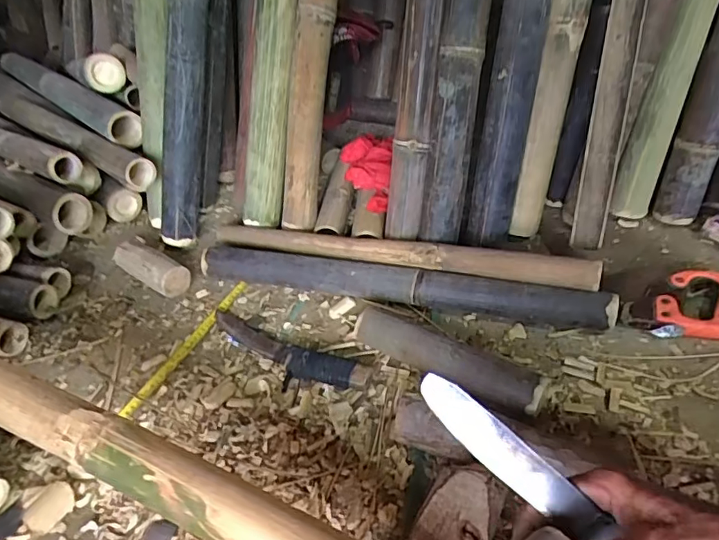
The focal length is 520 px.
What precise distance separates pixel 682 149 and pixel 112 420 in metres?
0.879

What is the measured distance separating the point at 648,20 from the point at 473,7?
262 millimetres

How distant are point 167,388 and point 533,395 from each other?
506 millimetres

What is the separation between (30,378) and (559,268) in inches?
26.54

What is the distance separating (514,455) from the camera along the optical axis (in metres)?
0.383

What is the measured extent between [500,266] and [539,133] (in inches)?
9.92

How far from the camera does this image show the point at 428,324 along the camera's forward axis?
0.788 metres

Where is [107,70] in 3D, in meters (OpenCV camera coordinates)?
(-0.489, -0.386, 1.004)

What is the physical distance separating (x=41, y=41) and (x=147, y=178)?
1472 millimetres

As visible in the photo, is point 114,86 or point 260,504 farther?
point 114,86

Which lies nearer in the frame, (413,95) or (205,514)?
(205,514)

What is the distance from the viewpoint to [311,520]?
19.07 inches

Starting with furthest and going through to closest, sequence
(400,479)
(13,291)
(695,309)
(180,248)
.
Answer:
1. (180,248)
2. (13,291)
3. (695,309)
4. (400,479)

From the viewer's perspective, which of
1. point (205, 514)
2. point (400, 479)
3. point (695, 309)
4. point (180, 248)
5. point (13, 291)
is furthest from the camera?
point (180, 248)

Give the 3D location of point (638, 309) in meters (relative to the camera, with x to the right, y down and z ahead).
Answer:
(0.394, 0.055, 0.735)

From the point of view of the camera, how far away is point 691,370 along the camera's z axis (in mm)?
671

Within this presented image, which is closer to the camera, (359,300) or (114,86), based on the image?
(359,300)

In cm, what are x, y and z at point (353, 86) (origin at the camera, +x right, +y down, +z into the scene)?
(-1.5, -43.3, 122.8)

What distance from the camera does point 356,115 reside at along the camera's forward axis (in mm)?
1238

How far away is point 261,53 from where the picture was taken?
2.964 ft

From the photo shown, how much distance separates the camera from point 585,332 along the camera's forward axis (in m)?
0.732

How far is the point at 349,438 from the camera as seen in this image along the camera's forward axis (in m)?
0.661

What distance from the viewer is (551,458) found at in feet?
1.834
